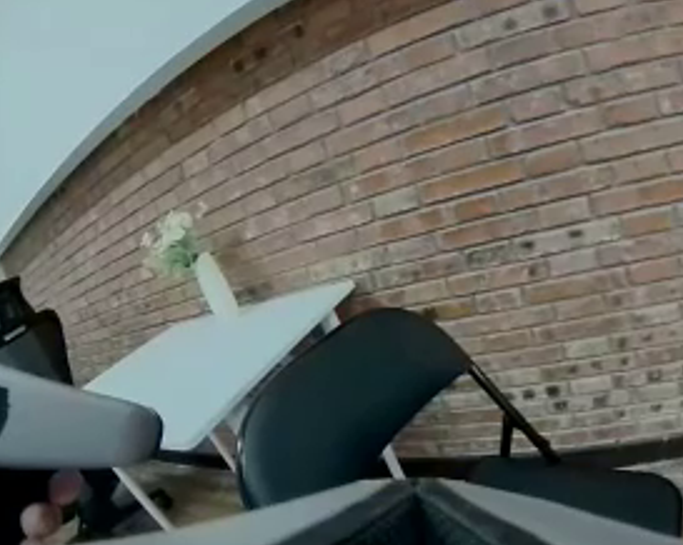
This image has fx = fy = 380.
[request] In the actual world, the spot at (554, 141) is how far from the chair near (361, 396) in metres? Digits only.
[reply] 0.625
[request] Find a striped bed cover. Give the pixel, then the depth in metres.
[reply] not found
